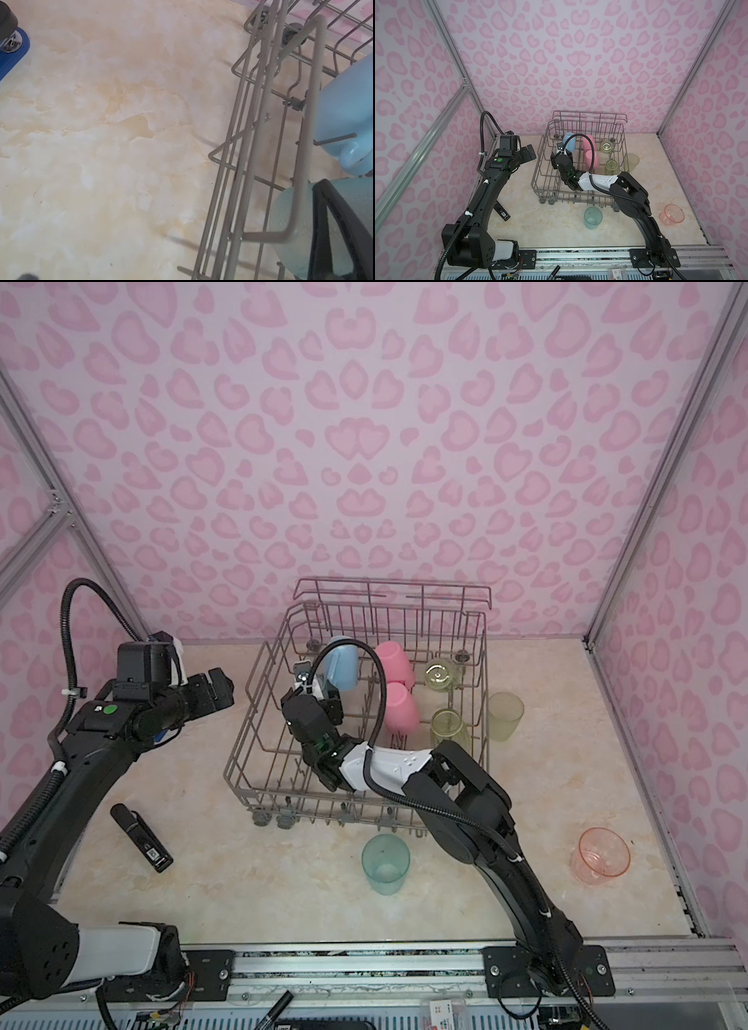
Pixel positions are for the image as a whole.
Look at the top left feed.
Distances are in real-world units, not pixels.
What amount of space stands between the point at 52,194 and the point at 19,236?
0.148 ft

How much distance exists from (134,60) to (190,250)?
220mm

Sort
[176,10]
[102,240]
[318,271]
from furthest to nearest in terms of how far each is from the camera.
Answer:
[176,10] → [102,240] → [318,271]

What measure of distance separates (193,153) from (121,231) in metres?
0.116

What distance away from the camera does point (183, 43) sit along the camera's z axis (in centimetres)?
39.3

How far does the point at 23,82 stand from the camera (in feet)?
1.042

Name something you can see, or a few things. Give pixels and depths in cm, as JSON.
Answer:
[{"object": "teal tumbler", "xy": [366, 209], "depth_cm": 20.9}]

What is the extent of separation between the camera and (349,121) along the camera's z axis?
11.66 inches

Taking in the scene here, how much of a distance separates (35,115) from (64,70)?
0.191 feet

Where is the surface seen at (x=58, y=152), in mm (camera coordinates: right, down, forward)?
(-136, 12, 311)

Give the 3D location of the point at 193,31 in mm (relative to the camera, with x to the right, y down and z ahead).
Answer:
(9, -141, 402)

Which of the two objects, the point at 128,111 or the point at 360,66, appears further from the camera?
the point at 128,111

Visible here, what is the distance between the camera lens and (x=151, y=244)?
0.317 m

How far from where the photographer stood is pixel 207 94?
383mm

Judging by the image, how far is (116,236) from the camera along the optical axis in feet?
1.012

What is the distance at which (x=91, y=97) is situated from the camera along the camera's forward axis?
33.7cm

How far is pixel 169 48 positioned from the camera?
15.11 inches

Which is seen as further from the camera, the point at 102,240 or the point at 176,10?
the point at 176,10
